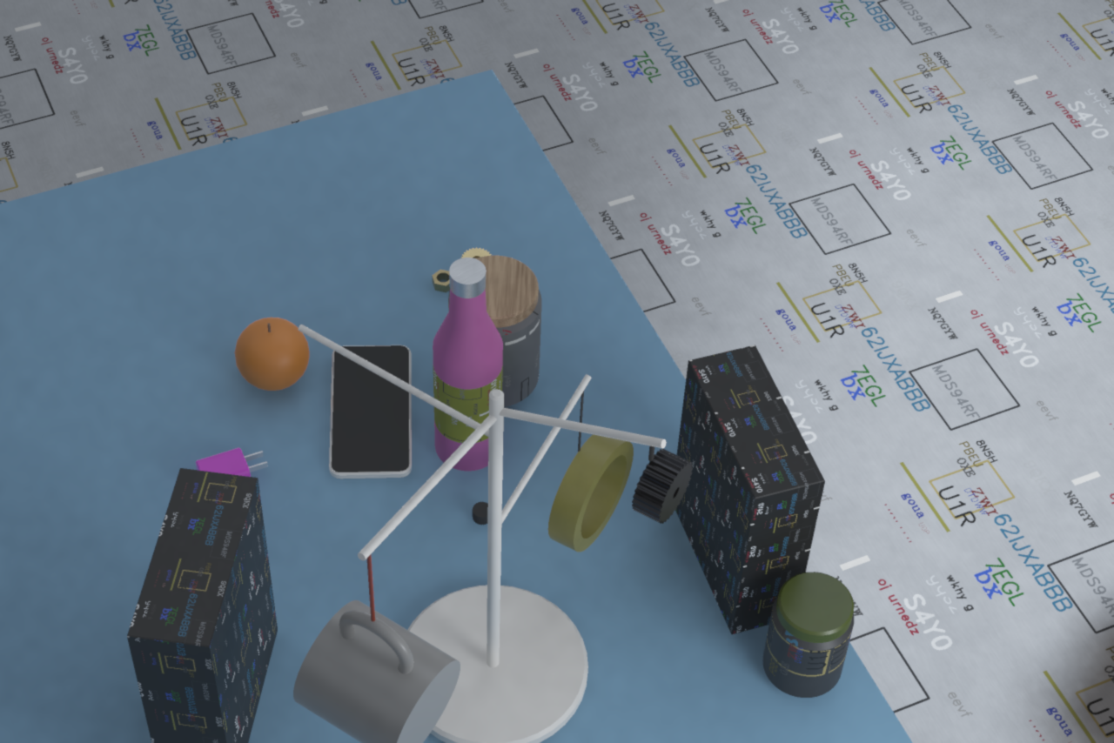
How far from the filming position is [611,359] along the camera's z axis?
76.74 inches

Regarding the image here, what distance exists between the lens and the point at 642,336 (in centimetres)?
196.9

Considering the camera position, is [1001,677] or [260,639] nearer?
[260,639]

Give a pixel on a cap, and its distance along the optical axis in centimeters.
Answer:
[480, 512], 181.6 centimeters

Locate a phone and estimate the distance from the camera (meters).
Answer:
(371, 414), 1.887 meters

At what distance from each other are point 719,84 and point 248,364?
1.779m

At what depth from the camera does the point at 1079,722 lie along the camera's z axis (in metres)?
2.719

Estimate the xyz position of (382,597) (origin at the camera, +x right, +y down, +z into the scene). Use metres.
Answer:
(-0.149, 0.192, 1.770)

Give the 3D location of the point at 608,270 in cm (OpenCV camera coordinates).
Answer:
(5.0, -9.9, 202.3)

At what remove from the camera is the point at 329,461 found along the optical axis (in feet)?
6.080

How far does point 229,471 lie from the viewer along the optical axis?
1.825 metres

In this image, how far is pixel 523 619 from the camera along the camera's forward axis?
174.4 centimetres

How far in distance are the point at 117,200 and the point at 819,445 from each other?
1.276 meters

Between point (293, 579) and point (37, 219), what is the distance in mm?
508

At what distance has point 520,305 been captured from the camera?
1.820m

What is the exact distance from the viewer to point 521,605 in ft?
5.748

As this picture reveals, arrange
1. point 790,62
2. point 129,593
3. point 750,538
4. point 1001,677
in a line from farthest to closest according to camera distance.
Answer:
point 790,62 > point 1001,677 > point 129,593 > point 750,538

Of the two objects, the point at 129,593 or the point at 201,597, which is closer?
the point at 201,597

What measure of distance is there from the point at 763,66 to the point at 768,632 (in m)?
1.981
